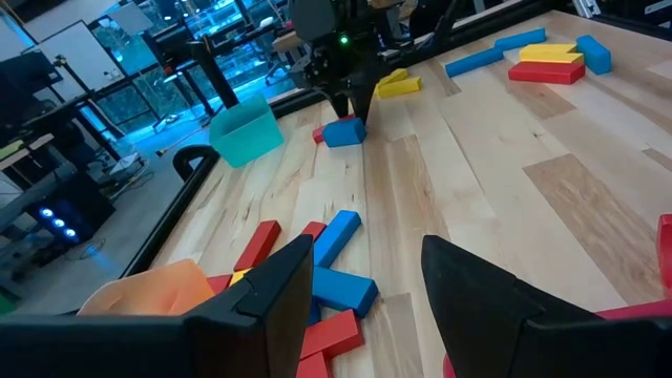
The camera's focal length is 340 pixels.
Lateral avoidance of the red block at <257, 250>: which direction should the gripper move? right
As seen in this image, should the gripper go down or up to get clear of the blue block at <343, 290>? up
What displacement of the red block at <257, 250>, in camera-frame left/right, up/down and forward/back, would make it coincide with the blue block at <343, 290>? In millimeters, please. 96 right; 17 down; 98 back
